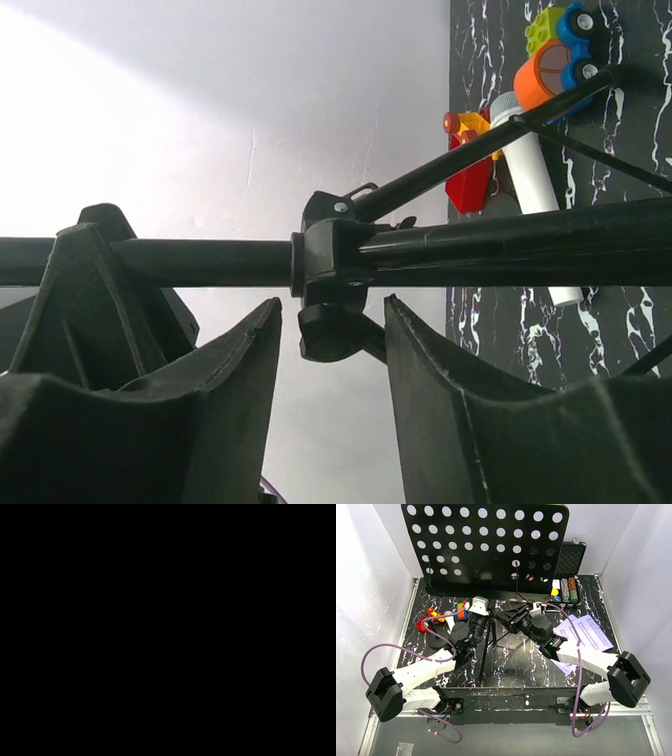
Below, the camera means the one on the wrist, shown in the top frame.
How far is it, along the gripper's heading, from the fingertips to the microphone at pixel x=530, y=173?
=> Looks like 9.8 in.
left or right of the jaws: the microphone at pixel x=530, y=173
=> My answer: right.
